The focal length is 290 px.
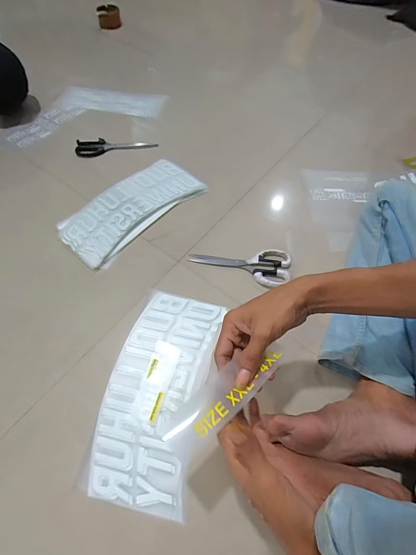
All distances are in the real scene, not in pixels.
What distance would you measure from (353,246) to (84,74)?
1395 mm

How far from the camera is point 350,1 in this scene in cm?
135.3

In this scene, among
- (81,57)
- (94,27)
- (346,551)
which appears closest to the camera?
(346,551)

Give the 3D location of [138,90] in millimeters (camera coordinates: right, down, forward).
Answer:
(-291, -776, 1247)

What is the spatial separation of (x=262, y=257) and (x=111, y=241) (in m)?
0.308

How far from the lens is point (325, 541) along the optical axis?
239 millimetres

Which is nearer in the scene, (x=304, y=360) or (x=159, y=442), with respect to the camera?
(x=159, y=442)

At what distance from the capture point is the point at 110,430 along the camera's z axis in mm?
421

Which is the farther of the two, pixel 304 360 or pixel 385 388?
pixel 304 360

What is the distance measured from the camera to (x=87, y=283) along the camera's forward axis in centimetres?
56.0

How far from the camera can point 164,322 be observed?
0.515 m

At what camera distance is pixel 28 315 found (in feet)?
1.777

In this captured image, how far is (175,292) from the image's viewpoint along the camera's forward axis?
1.843 feet

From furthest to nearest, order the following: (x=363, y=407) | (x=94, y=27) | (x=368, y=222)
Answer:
(x=94, y=27)
(x=368, y=222)
(x=363, y=407)

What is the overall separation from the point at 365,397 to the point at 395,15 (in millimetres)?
1722

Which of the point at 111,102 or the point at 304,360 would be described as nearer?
the point at 304,360

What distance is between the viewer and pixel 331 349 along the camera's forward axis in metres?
0.480

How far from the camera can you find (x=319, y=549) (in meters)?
0.242

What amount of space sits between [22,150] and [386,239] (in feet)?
2.890

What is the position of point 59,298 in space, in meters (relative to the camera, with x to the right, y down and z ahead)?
(-0.281, 0.040, 0.548)

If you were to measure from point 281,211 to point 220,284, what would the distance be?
223mm

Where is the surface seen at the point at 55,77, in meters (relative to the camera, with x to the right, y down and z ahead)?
(-0.745, -0.975, 1.456)

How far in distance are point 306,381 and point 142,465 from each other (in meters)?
0.281
